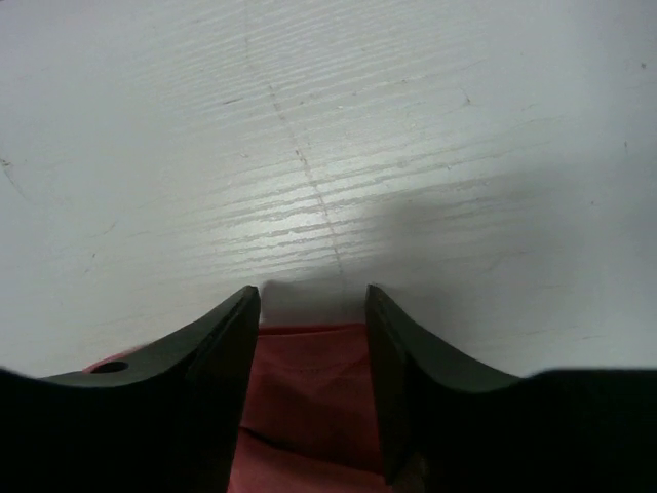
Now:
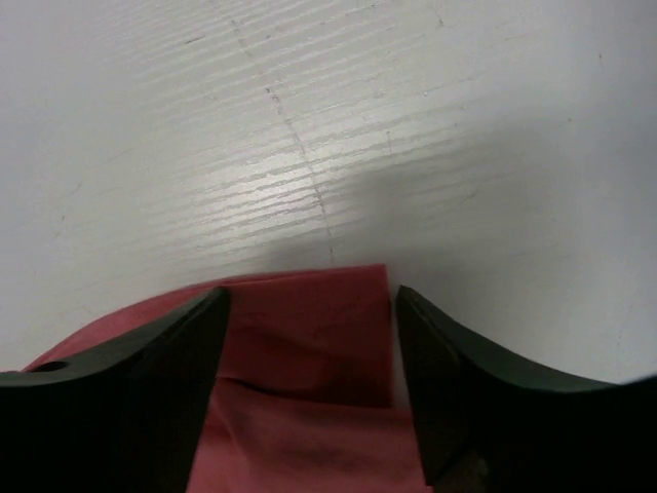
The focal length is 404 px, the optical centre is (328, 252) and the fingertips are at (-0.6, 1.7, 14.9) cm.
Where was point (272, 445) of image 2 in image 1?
out of view
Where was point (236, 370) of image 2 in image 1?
[250, 420]
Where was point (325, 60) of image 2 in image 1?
[354, 128]
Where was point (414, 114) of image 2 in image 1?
[436, 185]
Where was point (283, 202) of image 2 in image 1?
[302, 260]
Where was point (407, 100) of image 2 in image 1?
[430, 171]
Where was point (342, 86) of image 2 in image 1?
[368, 154]
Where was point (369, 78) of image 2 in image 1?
[394, 148]
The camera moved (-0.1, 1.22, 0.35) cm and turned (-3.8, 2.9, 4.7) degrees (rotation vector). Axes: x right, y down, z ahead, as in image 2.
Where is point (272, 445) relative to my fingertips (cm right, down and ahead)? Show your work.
Match in image 1: out of view, so can't triangulate
Depth ≈ 15.0 cm
Right of the camera = (x - centre x) · depth / focal length = (272 - 328) · 15.0 / 404 = -2.1 cm
Down from the camera = (y - centre y) · depth / focal length = (445 - 252) · 15.0 / 404 = 7.2 cm
From the fingertips = (right, down, depth) - fingertips = (-2.1, 7.2, 15.0) - (-0.6, 1.7, 14.9) = (-1.5, 5.5, 0.1) cm
Between the fingers? no
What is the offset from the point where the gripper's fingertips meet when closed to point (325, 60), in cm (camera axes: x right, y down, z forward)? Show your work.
Match in image 1: (354, 128)
Lens distortion: small
Corrected for the turn = (354, 128) rotated by (3.8, -2.9, -4.7) degrees = (322, 97)
Parallax in y = 97 - 60 = 37 px
Pixels from centre = 97 - 252 = -155 px
Depth = (focal length · move down - pixels from centre · move ahead) / parallax = (404 · 1.22 - (-155) · 0.35) / 37 = (492.88 - (-54.25)) / 37 = 547.13 / 37 = 14.8 cm
Right of the camera = (x - centre x) · depth / focal length = (325 - 328) · 14.8 / 404 = -0.1 cm
Down from the camera = (y - centre y) · depth / focal length = (60 - 252) · 14.8 / 404 = -7.0 cm
From the fingertips = (right, down, depth) - fingertips = (-0.1, -7.0, 14.8) - (-0.6, 1.7, 14.9) = (0.5, -8.7, -0.1) cm
Between the fingers? no
